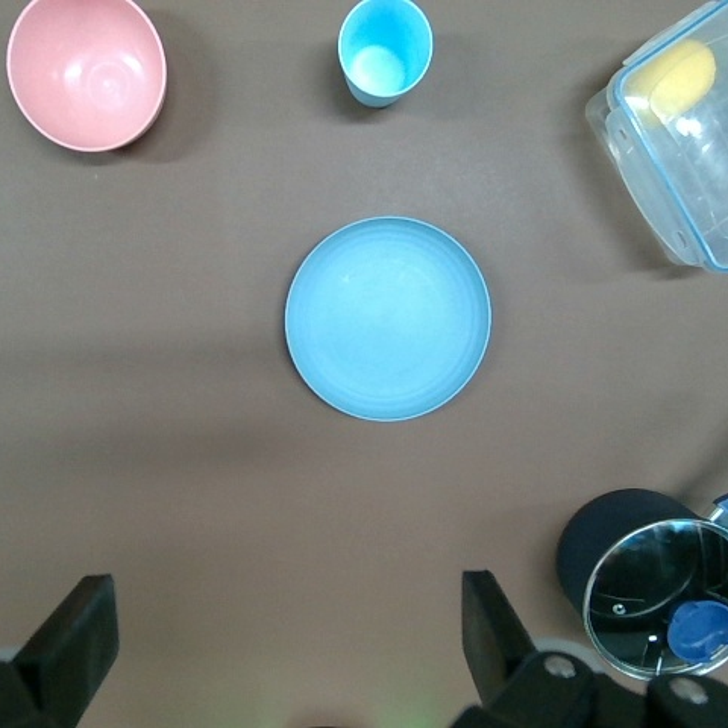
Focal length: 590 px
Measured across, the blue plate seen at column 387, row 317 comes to 20 centimeters.
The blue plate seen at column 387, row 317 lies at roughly 58 centimeters from the camera.
